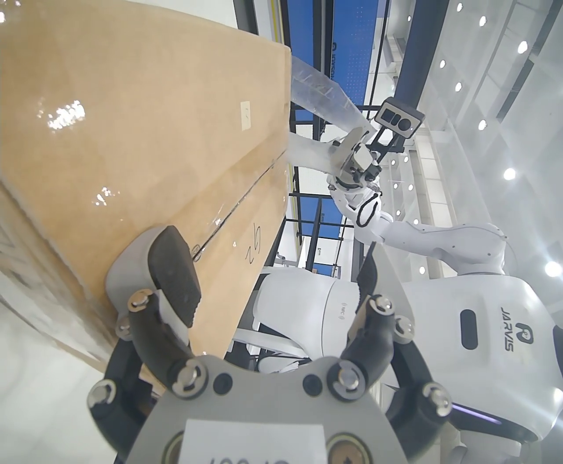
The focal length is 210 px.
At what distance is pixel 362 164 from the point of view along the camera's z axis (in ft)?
1.037

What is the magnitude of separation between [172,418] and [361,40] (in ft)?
10.012

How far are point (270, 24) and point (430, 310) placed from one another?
9.519ft

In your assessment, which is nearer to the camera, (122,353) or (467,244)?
(122,353)

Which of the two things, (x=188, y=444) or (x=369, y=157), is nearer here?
(x=188, y=444)

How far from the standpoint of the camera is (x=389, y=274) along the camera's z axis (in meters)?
0.096

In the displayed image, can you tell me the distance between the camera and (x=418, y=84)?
681mm

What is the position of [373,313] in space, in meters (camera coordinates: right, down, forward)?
(0.038, 0.028, 0.075)

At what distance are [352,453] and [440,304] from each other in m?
0.477

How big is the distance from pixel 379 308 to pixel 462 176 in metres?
5.983

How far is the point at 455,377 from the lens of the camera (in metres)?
0.324

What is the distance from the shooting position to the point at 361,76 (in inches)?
91.59

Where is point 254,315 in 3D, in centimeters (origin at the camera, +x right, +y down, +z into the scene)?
(-4.1, 22.2, 58.5)

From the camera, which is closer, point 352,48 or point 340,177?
point 340,177

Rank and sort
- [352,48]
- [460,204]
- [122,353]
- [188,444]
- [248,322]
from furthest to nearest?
[460,204], [352,48], [248,322], [122,353], [188,444]

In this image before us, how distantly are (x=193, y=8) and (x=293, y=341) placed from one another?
2.222ft

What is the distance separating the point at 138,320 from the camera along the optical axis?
2.71 inches

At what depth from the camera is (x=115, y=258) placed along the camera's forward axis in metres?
0.085

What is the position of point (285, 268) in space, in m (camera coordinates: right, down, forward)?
(0.051, 0.101, 0.648)

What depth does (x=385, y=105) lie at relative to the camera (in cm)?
31.1

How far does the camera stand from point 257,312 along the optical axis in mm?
580

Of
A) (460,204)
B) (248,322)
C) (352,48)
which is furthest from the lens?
(460,204)

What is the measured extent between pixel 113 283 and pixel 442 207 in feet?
17.501
